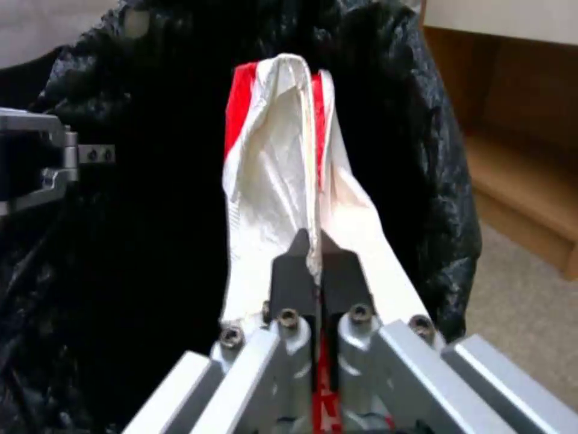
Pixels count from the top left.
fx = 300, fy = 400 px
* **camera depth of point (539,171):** 630 millimeters
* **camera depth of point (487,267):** 533 millimeters
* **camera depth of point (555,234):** 522 millimeters
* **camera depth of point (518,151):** 699 millimeters
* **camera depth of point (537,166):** 647 millimeters
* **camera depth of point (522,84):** 760 millimeters
